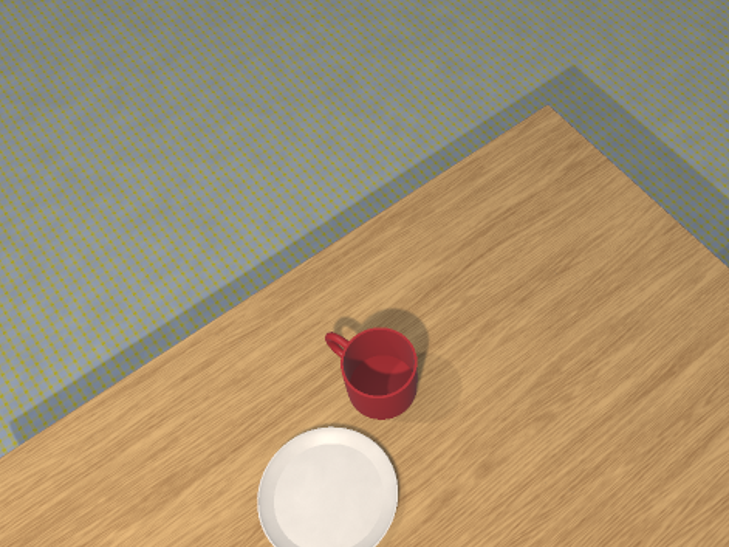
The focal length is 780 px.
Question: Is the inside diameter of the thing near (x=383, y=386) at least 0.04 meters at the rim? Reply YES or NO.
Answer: YES

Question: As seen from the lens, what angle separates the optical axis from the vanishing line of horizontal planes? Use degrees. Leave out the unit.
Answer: 60

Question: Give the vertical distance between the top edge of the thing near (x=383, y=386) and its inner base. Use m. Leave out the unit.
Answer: 0.07

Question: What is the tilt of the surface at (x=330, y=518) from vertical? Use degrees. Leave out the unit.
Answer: 90

